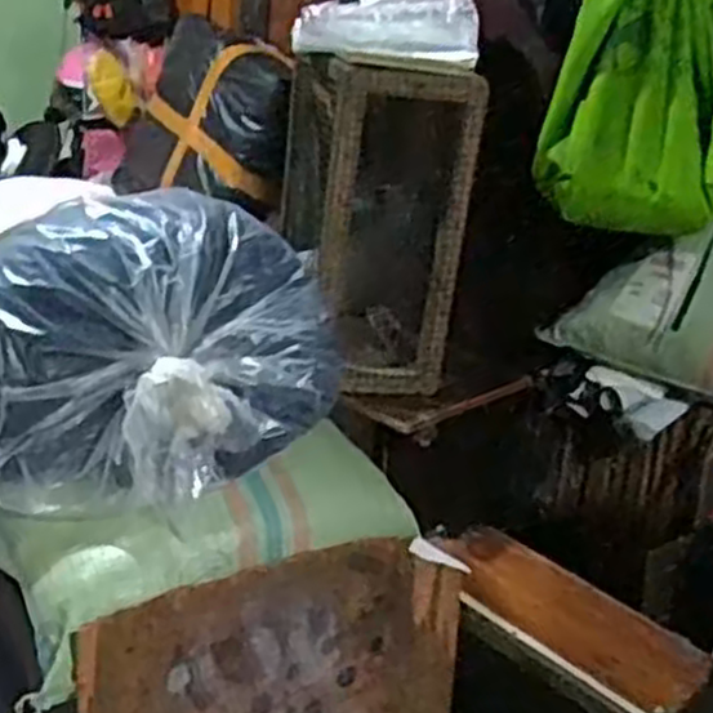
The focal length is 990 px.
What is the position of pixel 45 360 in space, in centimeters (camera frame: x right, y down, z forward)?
(-39.6, 0.5, 123.5)

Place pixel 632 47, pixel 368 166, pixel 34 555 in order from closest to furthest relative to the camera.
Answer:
pixel 34 555 < pixel 632 47 < pixel 368 166

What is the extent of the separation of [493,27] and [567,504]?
1.061 m

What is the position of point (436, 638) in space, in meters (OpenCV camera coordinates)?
(0.122, 0.436, 1.524)

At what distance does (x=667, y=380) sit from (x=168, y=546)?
1072mm

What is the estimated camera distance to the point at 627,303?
74.89 inches

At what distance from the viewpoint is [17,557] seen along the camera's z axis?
1.288m

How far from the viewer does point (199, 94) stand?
2.429 metres

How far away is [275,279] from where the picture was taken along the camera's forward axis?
1.348m

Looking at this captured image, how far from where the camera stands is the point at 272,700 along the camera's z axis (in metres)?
1.348

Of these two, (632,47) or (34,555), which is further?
(632,47)

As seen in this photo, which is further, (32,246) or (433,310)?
(433,310)

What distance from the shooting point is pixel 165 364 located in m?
1.202

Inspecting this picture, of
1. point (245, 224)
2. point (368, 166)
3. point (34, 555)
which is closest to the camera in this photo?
point (34, 555)

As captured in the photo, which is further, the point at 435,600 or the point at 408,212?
the point at 408,212

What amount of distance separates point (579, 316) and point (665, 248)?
0.668ft

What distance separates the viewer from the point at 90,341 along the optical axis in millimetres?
1226

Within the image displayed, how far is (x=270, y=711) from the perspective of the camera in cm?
134.9

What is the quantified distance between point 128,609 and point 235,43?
1.659 meters

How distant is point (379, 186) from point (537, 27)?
0.396 meters

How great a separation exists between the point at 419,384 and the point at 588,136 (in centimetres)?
52.5

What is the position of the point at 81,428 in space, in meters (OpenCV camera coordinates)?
(-0.350, 0.092, 1.236)

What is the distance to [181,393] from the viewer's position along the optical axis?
1179 mm
